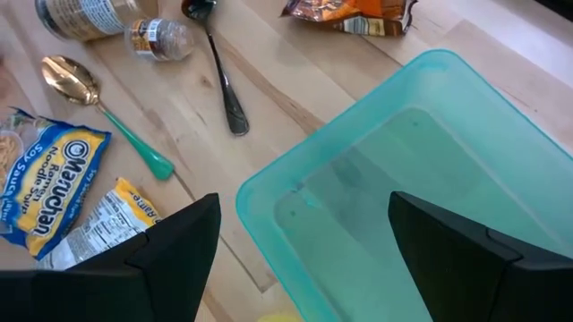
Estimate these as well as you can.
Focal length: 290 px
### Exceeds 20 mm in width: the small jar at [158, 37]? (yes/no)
Yes.

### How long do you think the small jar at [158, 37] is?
Around 67 mm.

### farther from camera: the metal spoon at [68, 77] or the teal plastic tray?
The metal spoon.

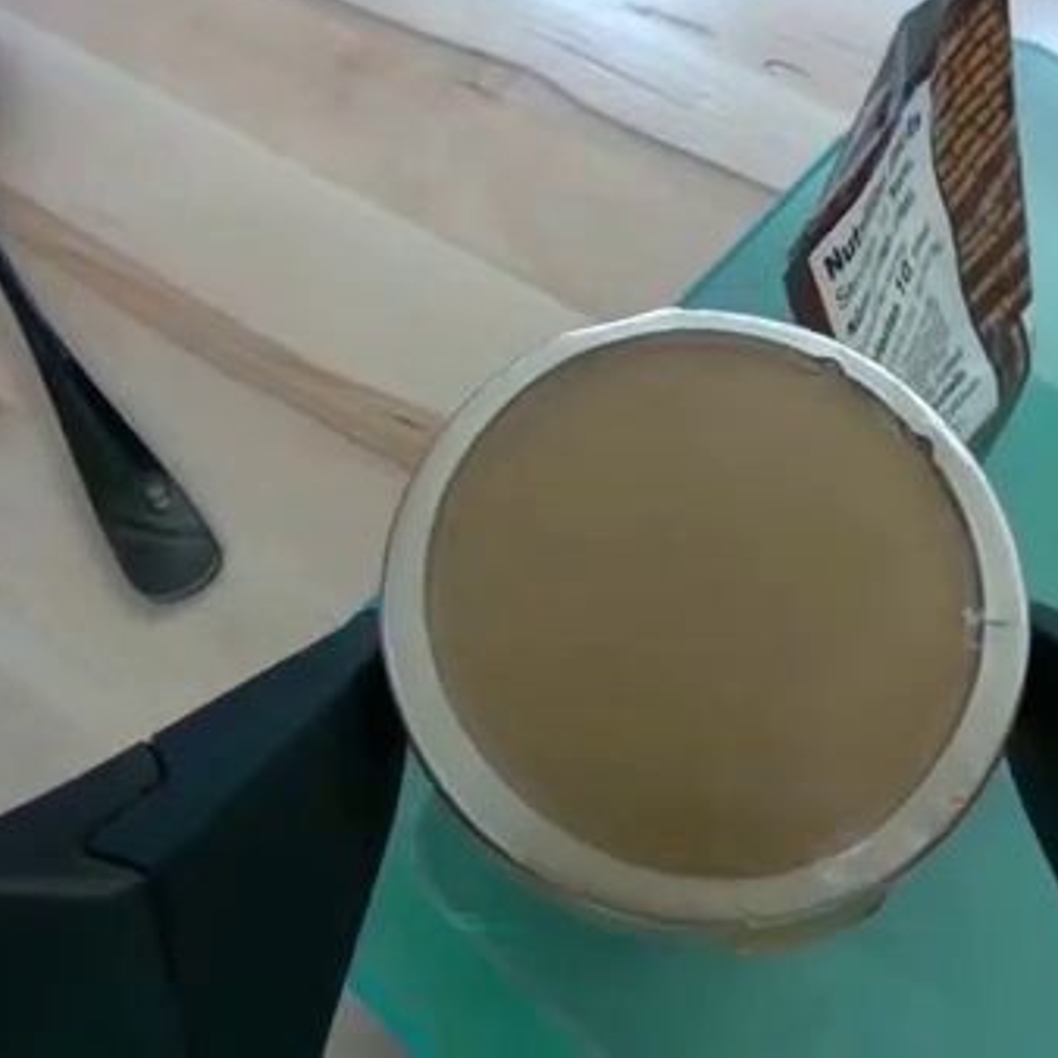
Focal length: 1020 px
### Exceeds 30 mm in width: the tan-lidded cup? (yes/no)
Yes.

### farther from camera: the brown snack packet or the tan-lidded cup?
The brown snack packet.

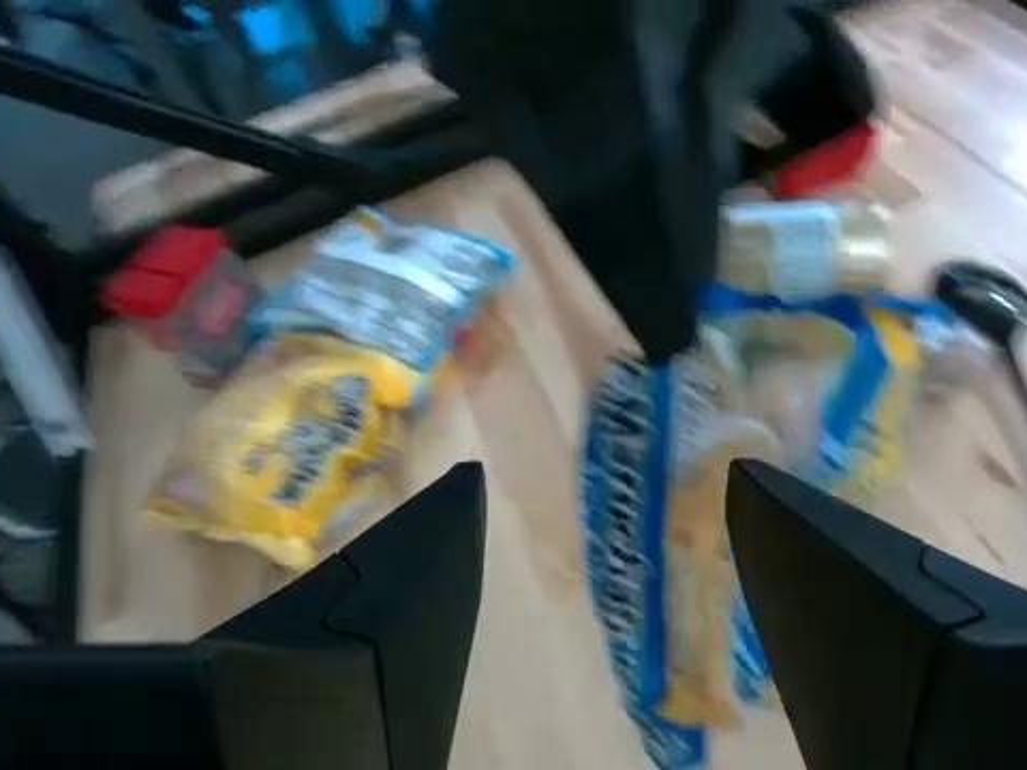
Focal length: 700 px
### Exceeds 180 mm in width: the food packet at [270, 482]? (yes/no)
No.

